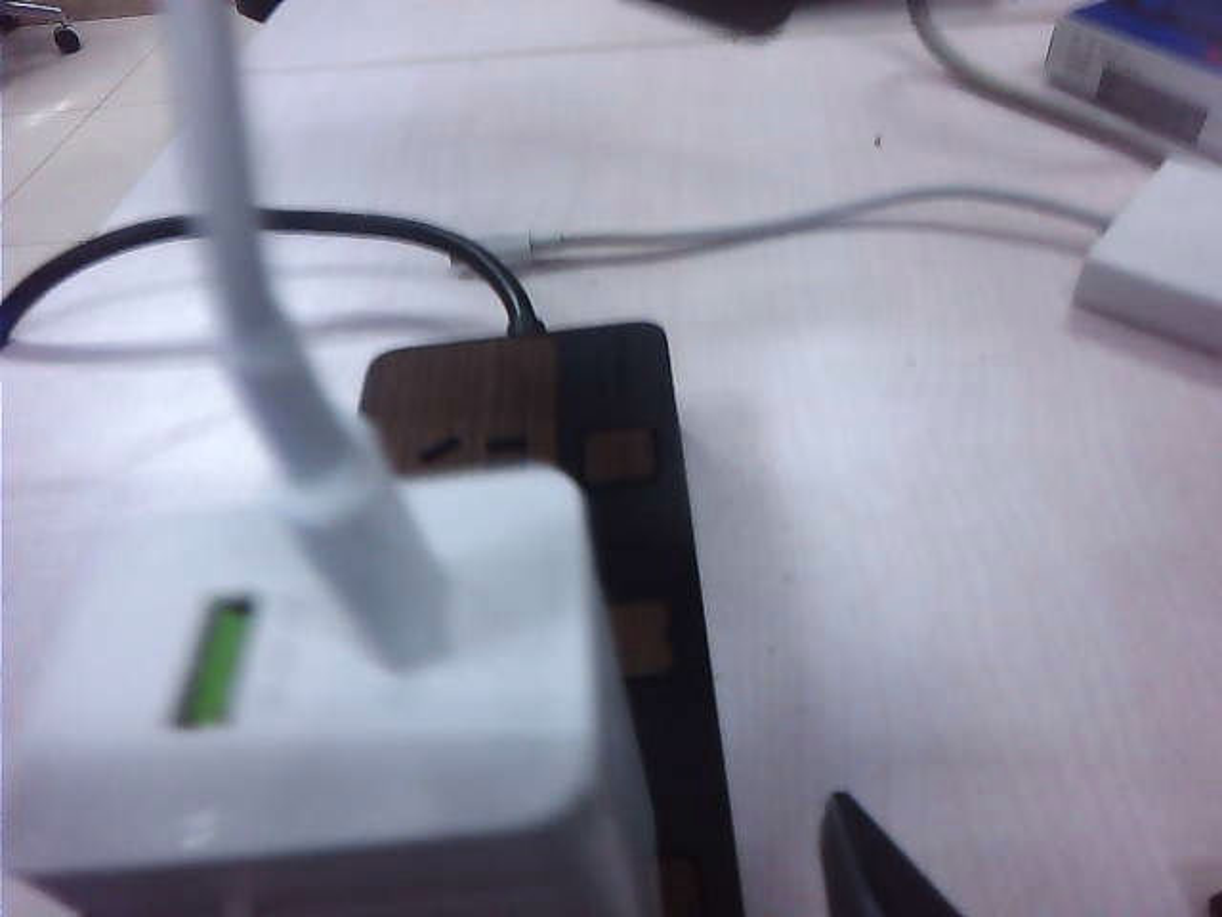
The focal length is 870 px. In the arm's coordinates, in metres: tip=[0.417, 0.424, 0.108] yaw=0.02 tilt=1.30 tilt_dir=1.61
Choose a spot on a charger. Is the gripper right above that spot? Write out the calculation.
Charger: at (327, 709)
Where the gripper would land: (540, 794)
Error right in the picture ≈ -0.014 m
Error up in the picture ≈ -0.004 m
Picture right, in the arm's axes = (cos(yaw), sin(yaw)) = (cos(0.02), sin(0.02)) = (1.000, 0.020)
Picture up, in the arm's axes = (-sin(yaw), cos(yaw)) = (-0.020, 1.000)
Move = error right × picture right + error up × picture up = -0.014 × (1.000, 0.020) + (-0.004) × (-0.020, 1.000) = (-0.014, -0.004) m
Target = tip + move = (0.417, 0.424) + (-0.014, -0.004) = (0.403, 0.420) m
Length of the move = √((-0.014)² + (-0.004)²) = 0.015 m
Lined up (within 0.02 m)? 0.015 < 0.02, so yes
